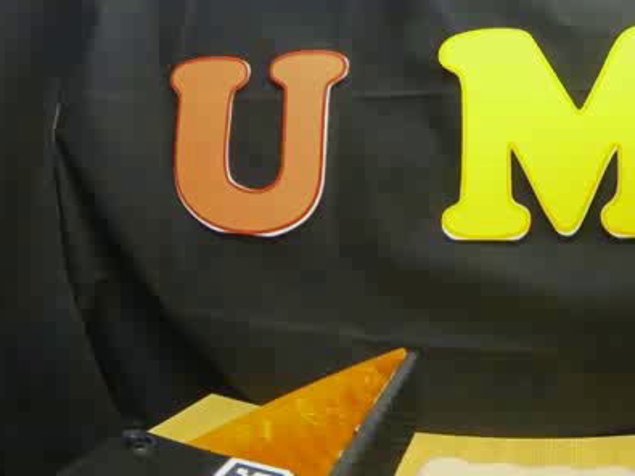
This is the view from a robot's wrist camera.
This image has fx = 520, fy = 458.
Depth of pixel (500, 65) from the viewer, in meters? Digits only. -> 0.517
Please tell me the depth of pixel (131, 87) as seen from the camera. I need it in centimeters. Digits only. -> 78.4
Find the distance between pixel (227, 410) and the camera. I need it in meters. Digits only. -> 0.756
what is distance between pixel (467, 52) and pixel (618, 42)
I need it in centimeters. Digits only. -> 17.9
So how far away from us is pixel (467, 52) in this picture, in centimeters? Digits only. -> 53.3
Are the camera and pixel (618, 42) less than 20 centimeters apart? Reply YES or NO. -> NO
